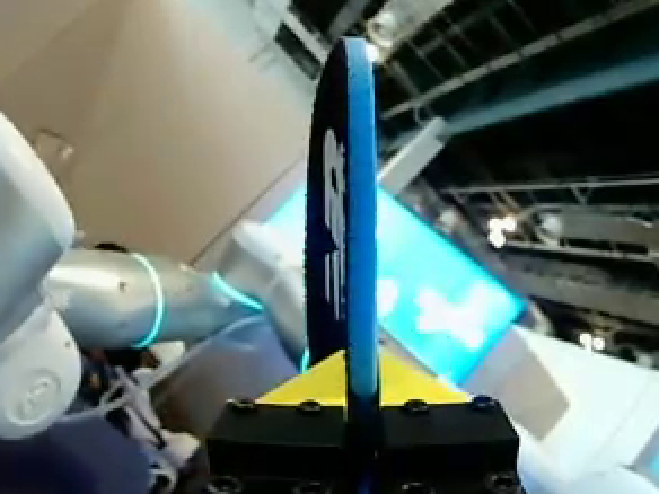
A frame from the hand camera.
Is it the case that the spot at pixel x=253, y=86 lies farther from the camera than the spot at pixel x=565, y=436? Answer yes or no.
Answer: no
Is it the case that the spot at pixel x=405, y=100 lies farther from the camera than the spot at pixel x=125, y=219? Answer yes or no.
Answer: yes
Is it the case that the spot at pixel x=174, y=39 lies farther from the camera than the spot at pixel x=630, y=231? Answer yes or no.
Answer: no
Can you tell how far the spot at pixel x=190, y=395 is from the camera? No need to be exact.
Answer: 2.1 metres
